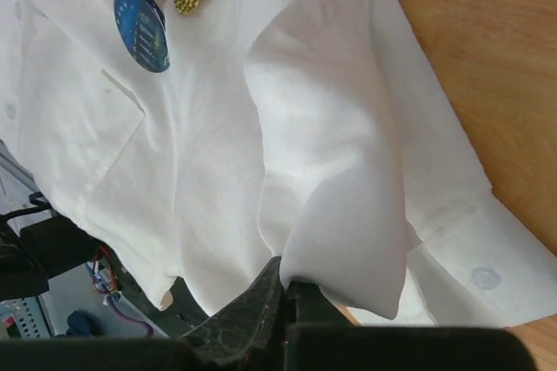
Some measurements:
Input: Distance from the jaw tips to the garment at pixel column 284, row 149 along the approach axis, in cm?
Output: 3.0
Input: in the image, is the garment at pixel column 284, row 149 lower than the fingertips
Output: No.
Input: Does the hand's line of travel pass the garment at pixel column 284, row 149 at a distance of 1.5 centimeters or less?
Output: No.
